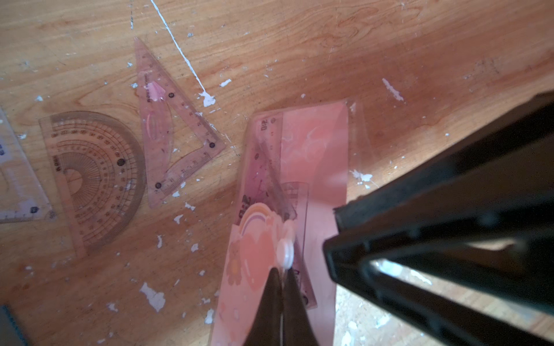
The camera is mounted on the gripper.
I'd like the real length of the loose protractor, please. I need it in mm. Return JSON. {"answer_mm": 91}
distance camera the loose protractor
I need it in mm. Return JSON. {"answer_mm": 138}
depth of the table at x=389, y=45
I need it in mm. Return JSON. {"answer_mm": 201}
